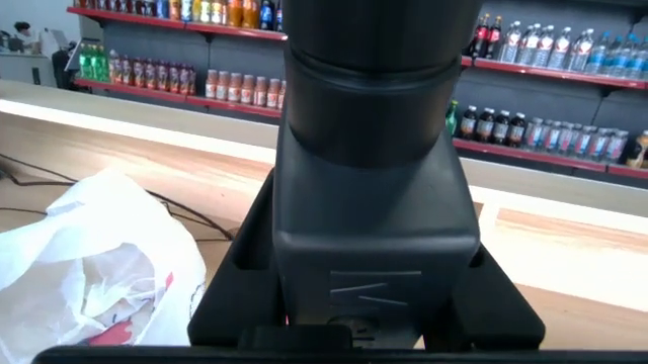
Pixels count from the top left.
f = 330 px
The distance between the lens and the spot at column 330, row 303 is 3in.
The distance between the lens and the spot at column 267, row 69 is 75in.
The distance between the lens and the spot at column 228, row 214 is 21in.
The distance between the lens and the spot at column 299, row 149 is 3in.
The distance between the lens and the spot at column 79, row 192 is 12in.
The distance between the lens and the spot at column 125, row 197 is 12in.
